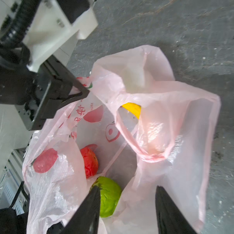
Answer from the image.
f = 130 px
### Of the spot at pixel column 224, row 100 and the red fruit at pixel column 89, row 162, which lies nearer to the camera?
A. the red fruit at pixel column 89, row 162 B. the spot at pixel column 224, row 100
B. the spot at pixel column 224, row 100

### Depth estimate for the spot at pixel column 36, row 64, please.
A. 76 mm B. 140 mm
B. 140 mm

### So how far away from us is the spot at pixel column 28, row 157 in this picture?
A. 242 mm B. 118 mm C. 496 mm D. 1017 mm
A. 242 mm

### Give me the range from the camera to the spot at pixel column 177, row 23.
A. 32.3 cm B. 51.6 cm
A. 32.3 cm

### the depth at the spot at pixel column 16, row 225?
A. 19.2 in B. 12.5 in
B. 12.5 in

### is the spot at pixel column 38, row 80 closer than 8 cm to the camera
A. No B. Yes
A. No

